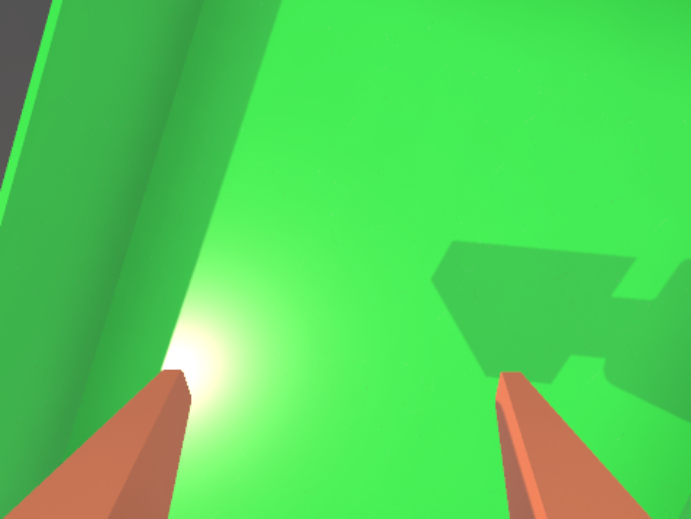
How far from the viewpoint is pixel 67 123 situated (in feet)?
0.64

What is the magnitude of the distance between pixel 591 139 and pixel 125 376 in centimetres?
21.5

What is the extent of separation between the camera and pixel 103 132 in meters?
0.21

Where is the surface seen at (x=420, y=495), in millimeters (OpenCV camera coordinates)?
(30, 93, 229)

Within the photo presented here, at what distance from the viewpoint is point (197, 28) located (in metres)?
0.24

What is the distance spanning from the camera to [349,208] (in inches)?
9.03

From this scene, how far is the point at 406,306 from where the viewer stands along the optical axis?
0.23 meters

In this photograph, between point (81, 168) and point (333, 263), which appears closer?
point (81, 168)

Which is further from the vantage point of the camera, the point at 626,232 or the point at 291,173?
the point at 291,173

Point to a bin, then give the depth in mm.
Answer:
(367,245), 228 mm

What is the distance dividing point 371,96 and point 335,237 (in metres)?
0.06

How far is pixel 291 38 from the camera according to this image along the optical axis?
23.1 centimetres

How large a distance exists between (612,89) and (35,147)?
195 millimetres

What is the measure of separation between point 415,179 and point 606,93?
0.07 m

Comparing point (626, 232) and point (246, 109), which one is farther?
point (246, 109)

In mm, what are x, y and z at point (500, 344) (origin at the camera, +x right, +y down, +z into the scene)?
(59, 32, 218)

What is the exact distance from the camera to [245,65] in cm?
23.7

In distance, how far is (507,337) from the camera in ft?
0.71
